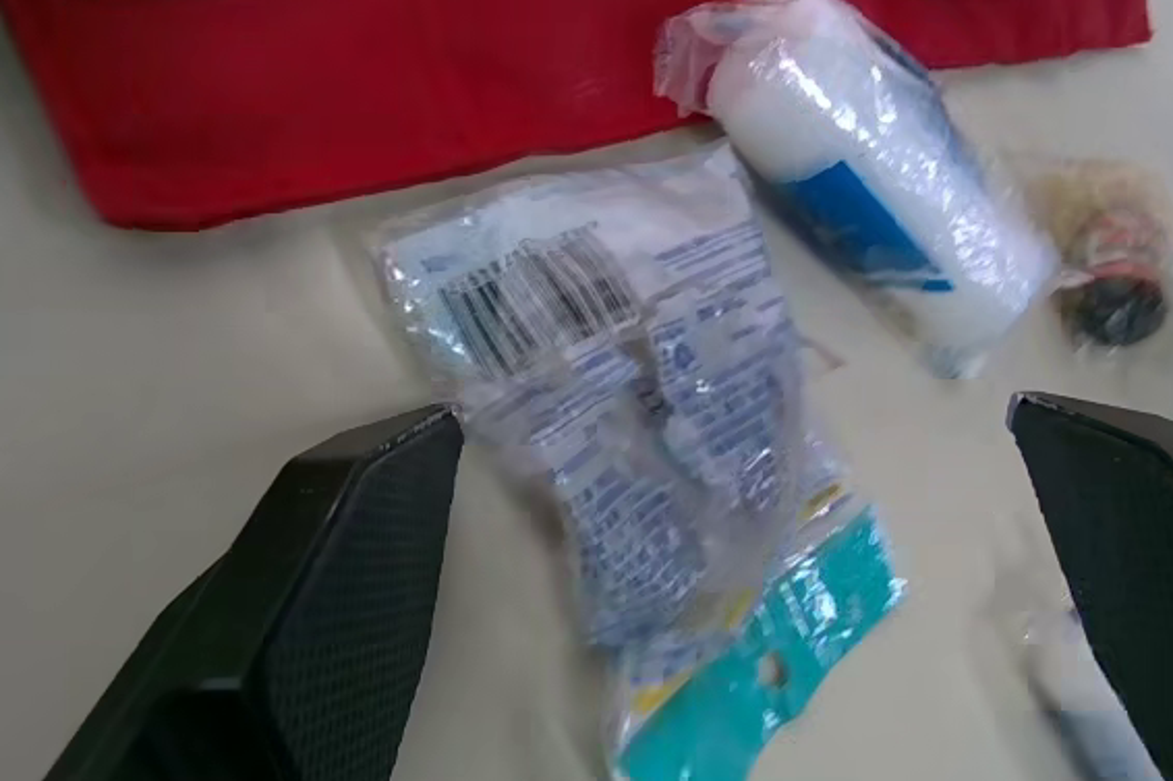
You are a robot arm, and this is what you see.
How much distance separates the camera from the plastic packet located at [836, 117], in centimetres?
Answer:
14.5 cm
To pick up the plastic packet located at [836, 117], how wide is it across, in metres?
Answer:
0.037 m
